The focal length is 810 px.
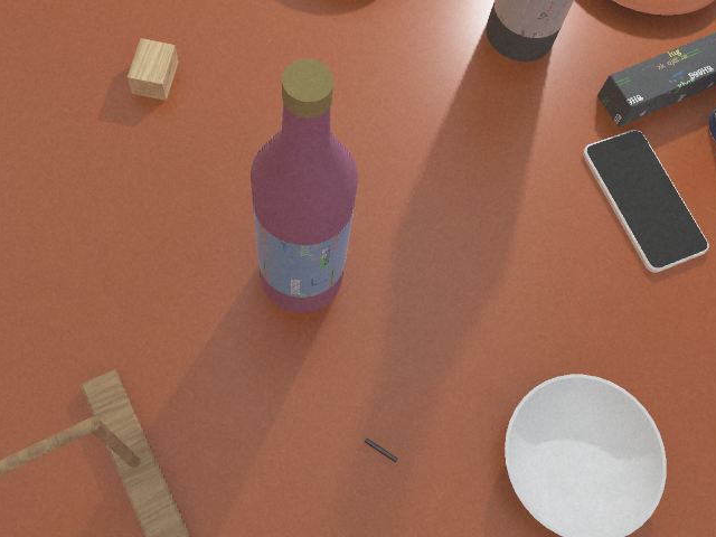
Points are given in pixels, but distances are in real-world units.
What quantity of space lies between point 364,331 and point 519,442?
0.17 metres

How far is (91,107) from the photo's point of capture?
0.80 m

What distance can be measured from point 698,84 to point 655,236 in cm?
18.5

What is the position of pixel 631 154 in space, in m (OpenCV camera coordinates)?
(0.280, -0.116, 0.820)

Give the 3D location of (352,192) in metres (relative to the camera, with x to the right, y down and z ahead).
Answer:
(-0.003, -0.053, 0.575)

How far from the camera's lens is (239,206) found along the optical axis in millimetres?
773

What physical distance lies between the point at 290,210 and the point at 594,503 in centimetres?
36.9

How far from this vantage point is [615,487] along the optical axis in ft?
2.27

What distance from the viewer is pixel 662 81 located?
0.82 meters

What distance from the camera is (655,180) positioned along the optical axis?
2.660 feet

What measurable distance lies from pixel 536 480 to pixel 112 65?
567 millimetres

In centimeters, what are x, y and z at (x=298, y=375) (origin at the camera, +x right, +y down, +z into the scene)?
(-5.2, 9.3, 71.5)

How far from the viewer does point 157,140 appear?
79.3 centimetres

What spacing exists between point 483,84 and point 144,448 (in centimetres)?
49.0

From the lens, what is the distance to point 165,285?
2.420 ft

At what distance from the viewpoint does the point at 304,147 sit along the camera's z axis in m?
0.51

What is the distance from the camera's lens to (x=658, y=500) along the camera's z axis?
66.4 cm

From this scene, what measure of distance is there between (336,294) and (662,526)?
1.148 ft
